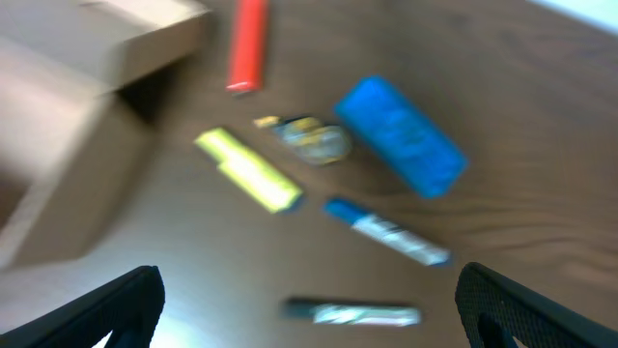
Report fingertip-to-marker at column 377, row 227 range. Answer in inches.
9.5 in.
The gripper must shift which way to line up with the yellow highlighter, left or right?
Left.
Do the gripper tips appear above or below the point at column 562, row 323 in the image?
Above.
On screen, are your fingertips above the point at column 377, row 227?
No.
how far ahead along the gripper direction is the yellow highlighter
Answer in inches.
8.5 in.
